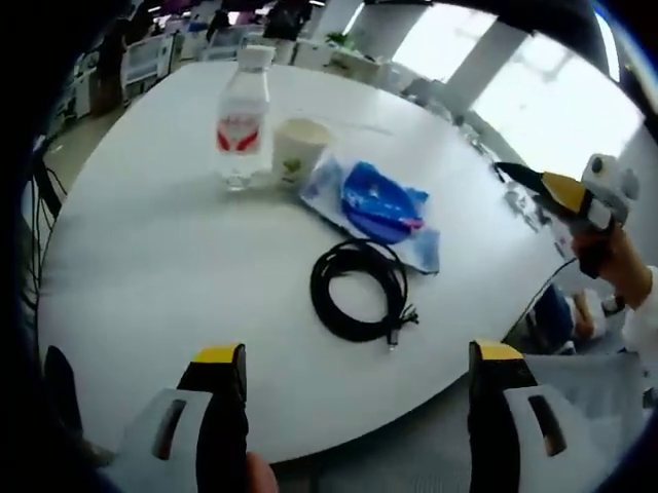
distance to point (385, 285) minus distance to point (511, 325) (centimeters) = -8
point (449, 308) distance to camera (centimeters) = 28
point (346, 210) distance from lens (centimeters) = 28
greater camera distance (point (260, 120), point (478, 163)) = point (478, 163)
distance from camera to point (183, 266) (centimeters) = 17
